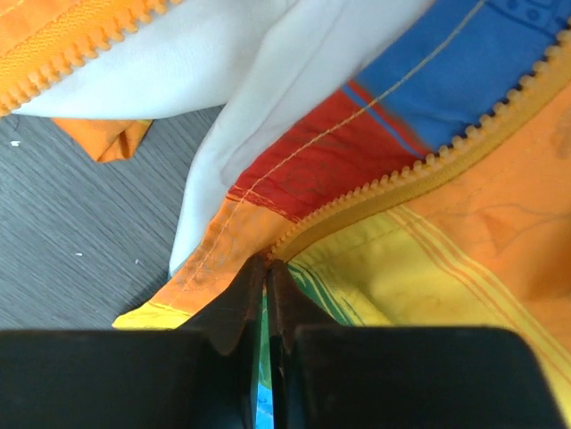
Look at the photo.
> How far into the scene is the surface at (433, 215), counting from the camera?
About 12.3 centimetres.
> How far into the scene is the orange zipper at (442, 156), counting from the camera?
About 10.5 centimetres.
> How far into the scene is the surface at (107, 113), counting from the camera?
About 9.9 centimetres.
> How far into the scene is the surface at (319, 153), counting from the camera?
About 11.2 centimetres.
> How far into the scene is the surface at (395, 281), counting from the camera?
About 13.6 centimetres.
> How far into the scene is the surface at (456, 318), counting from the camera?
About 13.5 centimetres.
